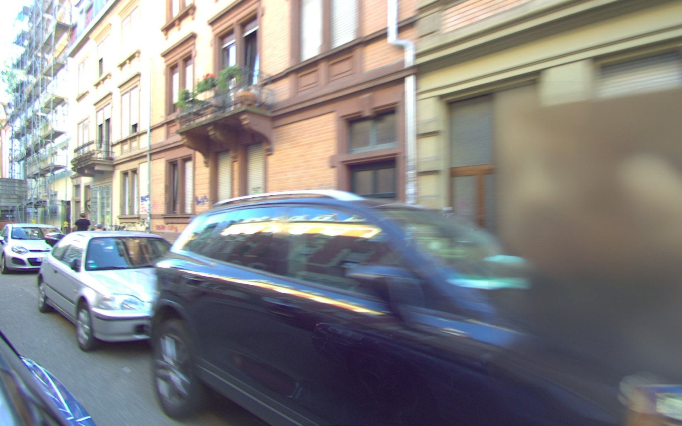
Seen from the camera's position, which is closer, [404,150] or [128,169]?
[404,150]

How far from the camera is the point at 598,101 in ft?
15.4

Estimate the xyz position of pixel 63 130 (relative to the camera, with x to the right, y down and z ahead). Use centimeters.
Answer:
(-1752, -509, 2282)

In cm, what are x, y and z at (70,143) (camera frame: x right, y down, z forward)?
(-1622, -407, 2168)

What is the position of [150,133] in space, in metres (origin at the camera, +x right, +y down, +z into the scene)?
(-7.26, -2.98, 13.87)

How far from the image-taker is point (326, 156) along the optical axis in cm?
774

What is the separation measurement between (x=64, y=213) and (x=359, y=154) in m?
24.2

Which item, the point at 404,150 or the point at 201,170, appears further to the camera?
the point at 201,170

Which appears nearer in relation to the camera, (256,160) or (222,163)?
(256,160)

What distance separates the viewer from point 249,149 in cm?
991

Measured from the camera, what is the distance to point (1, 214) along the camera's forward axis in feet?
84.7

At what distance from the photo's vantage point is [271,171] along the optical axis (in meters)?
9.01

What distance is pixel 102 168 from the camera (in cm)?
1612

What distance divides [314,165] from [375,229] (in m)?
5.17

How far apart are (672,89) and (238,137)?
8.88m

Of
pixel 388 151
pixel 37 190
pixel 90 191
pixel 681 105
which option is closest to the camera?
pixel 681 105

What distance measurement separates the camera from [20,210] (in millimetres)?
26348

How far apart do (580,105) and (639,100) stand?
700 mm

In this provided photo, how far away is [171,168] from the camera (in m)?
13.0

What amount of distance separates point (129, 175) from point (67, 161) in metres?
10.1

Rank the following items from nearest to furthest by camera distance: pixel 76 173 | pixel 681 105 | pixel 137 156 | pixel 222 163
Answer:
pixel 681 105
pixel 222 163
pixel 137 156
pixel 76 173

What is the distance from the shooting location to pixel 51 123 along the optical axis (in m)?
25.3

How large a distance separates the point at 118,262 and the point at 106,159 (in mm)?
12304
